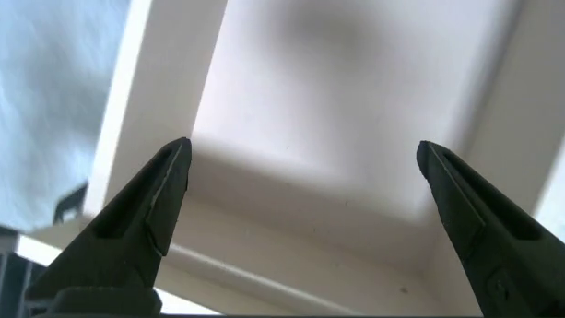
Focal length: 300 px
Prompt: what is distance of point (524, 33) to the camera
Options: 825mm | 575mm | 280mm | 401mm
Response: 280mm

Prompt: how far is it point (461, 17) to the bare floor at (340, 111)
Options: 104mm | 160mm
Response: 160mm

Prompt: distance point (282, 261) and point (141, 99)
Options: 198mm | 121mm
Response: 198mm

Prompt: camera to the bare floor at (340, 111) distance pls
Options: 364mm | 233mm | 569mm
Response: 364mm

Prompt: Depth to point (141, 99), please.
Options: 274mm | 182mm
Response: 274mm

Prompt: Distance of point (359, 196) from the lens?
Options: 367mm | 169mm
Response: 367mm

